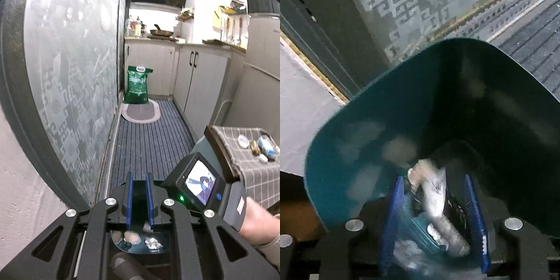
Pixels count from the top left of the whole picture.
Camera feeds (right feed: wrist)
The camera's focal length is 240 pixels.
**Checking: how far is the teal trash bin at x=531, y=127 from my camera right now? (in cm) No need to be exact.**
Roughly 24 centimeters.

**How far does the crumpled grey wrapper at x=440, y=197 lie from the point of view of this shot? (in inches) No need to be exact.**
It's about 17 inches away.

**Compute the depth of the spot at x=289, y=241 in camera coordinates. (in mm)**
72 millimeters from the camera.

